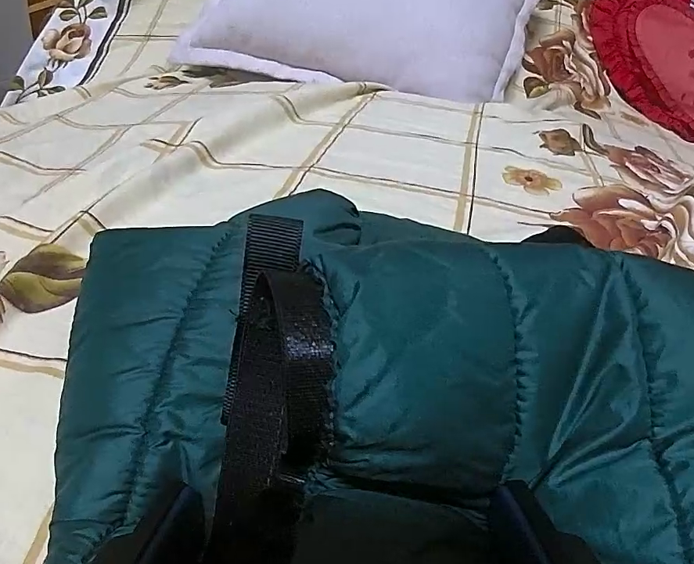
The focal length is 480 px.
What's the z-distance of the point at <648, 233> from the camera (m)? 0.280 meters
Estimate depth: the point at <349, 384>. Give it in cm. 9.8 centimeters
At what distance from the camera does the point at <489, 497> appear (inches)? 3.9 inches
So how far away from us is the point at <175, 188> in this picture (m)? 0.287 meters
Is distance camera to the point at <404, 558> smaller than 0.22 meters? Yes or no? yes
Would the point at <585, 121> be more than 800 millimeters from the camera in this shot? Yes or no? no
